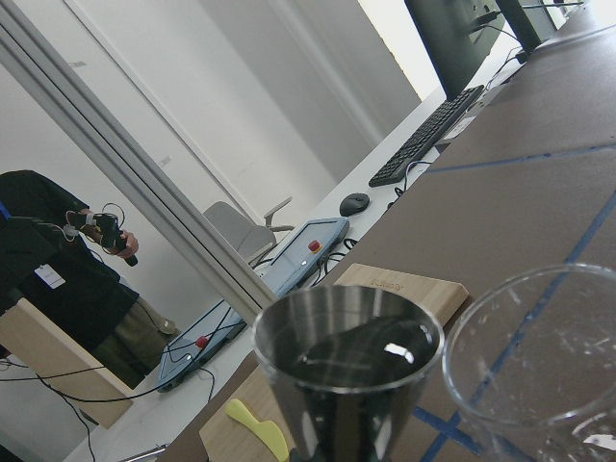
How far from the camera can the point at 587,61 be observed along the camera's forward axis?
2.476 ft

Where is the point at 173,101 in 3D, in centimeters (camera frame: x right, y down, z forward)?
(-74.6, -73.2, 248.1)

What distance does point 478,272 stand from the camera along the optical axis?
50.6cm

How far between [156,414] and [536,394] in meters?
1.065

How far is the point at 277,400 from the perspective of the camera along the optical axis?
17.0 centimetres

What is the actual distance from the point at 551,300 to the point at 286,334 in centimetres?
10.3

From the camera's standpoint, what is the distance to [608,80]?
0.655m

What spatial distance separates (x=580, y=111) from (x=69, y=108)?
0.704m

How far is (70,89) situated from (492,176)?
59.5cm

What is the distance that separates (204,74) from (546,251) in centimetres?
242.2

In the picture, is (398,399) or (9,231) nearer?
(398,399)

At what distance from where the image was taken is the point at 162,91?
96.66 inches

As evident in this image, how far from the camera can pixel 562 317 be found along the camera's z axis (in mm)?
153

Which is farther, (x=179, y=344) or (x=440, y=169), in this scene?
(x=179, y=344)

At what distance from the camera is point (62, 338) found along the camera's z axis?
1151mm

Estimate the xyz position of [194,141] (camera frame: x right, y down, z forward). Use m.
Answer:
(-0.640, -0.518, 2.529)

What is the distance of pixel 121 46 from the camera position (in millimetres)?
2370

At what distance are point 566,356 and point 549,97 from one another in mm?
718

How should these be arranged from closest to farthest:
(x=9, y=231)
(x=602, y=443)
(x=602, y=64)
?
(x=602, y=443) → (x=602, y=64) → (x=9, y=231)

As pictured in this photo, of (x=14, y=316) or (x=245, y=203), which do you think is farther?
(x=245, y=203)

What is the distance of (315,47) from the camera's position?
2425 mm

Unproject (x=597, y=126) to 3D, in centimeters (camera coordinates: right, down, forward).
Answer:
(37.6, -13.9, 58.0)

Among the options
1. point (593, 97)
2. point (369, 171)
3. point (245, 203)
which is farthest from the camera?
point (245, 203)
